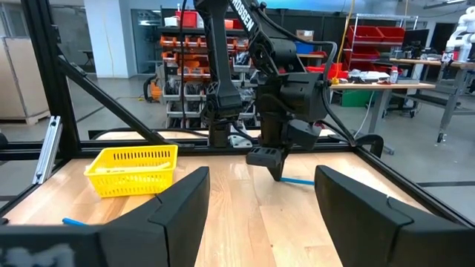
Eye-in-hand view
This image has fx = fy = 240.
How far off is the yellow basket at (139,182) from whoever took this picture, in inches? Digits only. 17.0
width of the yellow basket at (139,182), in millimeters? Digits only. 151
